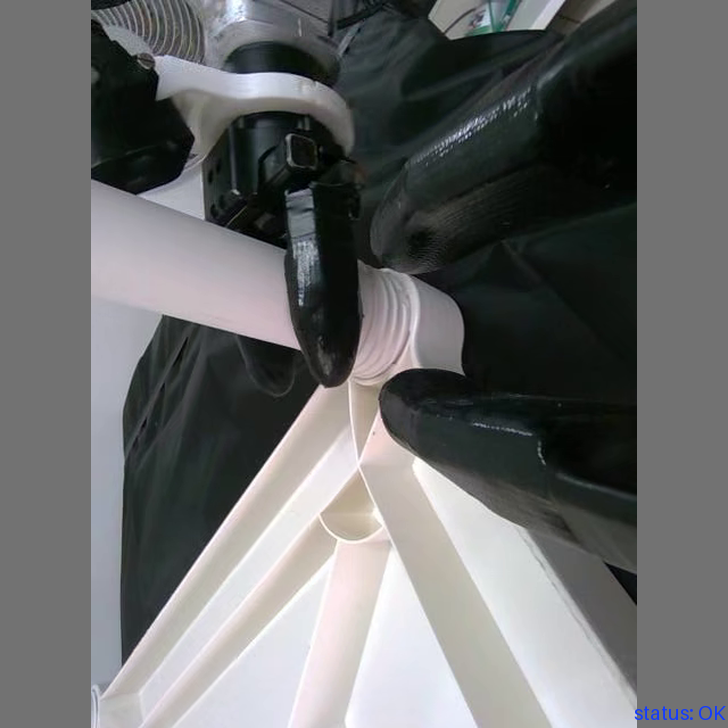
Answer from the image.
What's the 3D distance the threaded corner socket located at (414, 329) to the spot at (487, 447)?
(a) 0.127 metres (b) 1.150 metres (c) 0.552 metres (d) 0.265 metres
a
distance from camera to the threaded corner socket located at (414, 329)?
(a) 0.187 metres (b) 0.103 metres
a
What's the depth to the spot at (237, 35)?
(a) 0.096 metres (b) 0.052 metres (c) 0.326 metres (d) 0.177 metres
d
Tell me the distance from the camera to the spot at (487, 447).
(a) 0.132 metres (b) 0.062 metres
b
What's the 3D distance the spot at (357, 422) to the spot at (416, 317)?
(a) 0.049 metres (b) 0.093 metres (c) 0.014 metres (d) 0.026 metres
a
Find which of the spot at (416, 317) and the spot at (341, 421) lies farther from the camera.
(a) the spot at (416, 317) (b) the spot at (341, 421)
b
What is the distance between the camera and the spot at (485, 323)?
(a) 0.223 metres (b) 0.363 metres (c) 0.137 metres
a
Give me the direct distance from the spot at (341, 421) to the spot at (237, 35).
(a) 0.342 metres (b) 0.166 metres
b
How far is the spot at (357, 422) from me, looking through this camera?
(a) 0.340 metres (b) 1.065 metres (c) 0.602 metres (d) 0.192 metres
d
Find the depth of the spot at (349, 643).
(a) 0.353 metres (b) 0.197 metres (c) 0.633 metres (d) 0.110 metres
b
